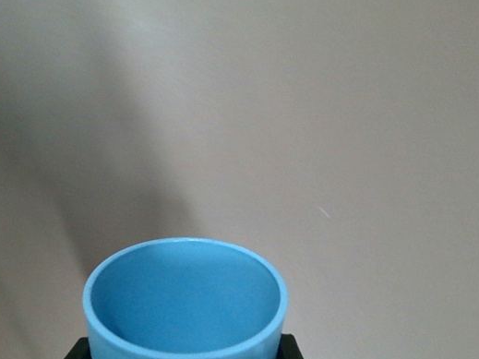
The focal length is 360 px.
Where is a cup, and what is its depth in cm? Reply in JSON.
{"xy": [185, 312], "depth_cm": 17.6}
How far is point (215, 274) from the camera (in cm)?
16.8
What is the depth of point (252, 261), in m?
0.16
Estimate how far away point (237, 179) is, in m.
0.28
